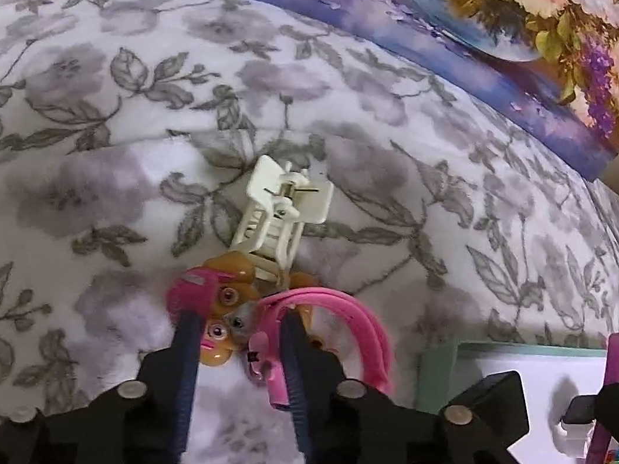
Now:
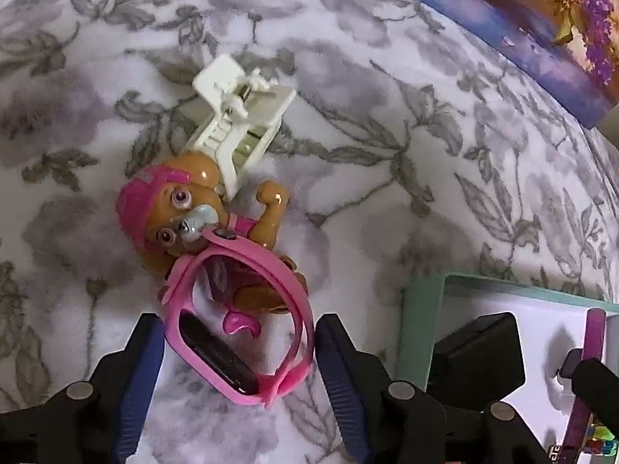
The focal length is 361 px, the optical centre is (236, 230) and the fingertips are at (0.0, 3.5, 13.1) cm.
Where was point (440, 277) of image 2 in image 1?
[453, 344]
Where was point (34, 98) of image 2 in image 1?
[81, 172]
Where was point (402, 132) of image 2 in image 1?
[419, 210]
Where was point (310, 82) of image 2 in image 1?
[338, 167]
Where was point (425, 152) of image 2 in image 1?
[440, 227]
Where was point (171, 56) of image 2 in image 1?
[213, 141]
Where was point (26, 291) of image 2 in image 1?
[77, 358]
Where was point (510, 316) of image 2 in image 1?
[515, 374]
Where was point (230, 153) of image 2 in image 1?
[285, 250]
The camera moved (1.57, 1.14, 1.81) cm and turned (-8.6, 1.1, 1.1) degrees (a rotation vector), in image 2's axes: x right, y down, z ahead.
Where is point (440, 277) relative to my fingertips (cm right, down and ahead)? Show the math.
Same point in image 1: (453, 344)
Lens distortion: too large to triangulate
Estimated depth ~ 13.8 cm
Right of the camera ~ 8.9 cm
Down from the camera ~ 2.0 cm
From the fingertips = (right, down, depth) - fingertips = (8.9, 2.0, 13.8) - (0.0, 3.5, 13.1) = (8.9, -1.5, 0.7) cm
Between the fingers? no
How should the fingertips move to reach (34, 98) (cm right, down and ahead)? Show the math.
Same point in image 1: (81, 172)
Lens distortion: too large to triangulate
Estimated depth ~ 15.3 cm
Right of the camera ~ -10.2 cm
Down from the camera ~ -6.7 cm
From the fingertips = (right, down, depth) - fingertips = (-10.2, -6.7, 15.3) - (0.0, 3.5, 13.1) = (-10.2, -10.2, 2.2) cm
Between the fingers? no
